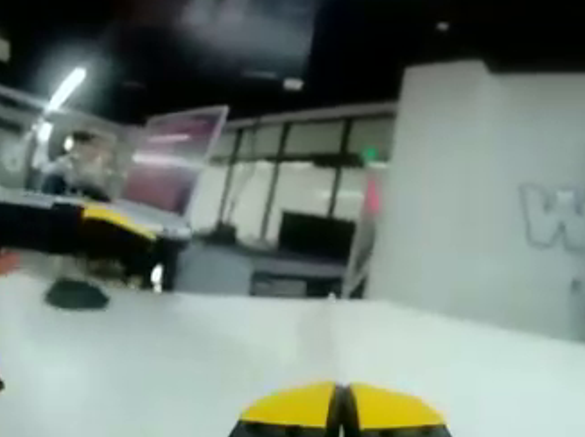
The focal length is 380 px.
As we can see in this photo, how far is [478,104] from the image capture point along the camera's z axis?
2724 millimetres

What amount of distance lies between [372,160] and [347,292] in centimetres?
159.2

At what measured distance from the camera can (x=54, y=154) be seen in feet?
14.73

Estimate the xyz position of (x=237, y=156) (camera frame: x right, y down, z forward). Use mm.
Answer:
(-768, -855, 5202)

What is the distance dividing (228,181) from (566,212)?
163.94 inches

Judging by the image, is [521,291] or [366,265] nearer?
[521,291]

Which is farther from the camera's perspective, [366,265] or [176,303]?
[366,265]

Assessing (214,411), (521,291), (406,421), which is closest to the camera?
(406,421)

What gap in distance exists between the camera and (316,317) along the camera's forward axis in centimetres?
82.6

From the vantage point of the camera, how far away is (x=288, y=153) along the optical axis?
4626 millimetres

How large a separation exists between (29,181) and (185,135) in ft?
16.20

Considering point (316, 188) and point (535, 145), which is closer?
point (535, 145)

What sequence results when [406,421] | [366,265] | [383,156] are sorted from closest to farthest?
[406,421], [366,265], [383,156]

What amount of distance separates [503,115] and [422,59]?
0.92 meters

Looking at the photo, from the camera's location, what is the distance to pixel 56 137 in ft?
14.85

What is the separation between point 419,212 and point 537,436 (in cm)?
272.4

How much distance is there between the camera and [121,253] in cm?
20.8

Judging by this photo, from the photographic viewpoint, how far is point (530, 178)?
7.966ft

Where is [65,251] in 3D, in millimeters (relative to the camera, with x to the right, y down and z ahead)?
(-122, 18, 176)

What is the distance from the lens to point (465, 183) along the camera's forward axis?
8.920 feet

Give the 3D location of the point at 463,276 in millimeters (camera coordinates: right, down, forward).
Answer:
(1279, 448, 2625)

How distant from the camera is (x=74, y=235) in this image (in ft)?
0.60

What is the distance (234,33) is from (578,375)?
96.2 centimetres
